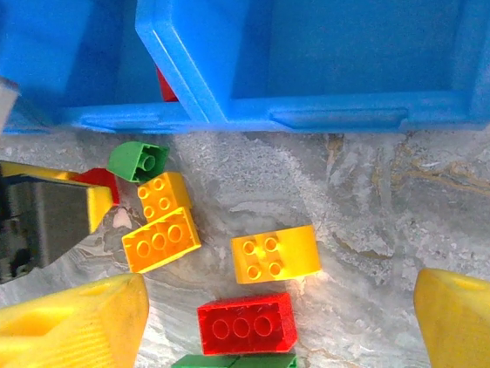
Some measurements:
To come in line with the gripper, should the red lego @ [248, 323] be moved right or left in this photo?
Options: right | left

right

For moving the yellow lego @ [276, 255] to the red lego @ [248, 323], state the direction in the image: up or down.
Options: up | down

down

